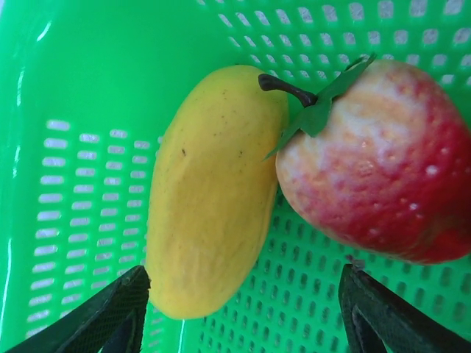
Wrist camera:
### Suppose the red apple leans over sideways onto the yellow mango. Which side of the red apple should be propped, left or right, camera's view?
Left.

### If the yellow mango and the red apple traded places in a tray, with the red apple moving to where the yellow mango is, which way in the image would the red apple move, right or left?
Left.

